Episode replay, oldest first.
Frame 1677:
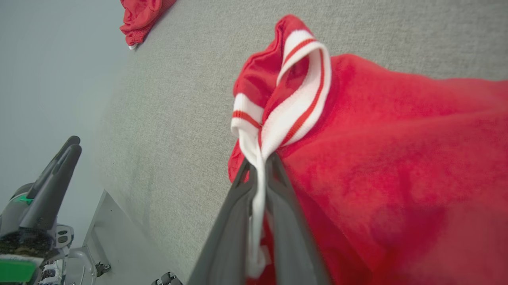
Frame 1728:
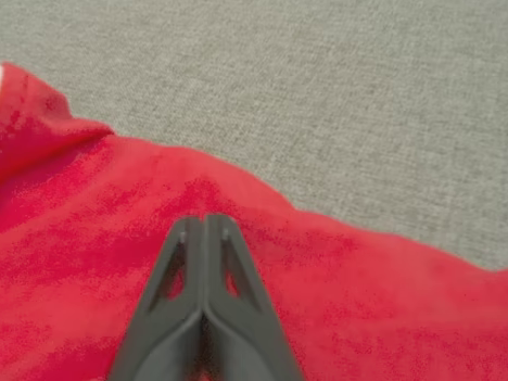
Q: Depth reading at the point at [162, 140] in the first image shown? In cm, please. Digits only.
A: 25.4
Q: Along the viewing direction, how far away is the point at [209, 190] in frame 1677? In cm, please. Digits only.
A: 18.9
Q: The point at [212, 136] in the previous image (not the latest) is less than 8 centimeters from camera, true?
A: No.
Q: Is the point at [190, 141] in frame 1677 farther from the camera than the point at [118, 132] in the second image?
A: Yes.
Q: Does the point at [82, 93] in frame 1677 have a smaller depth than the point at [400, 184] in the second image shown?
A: No.
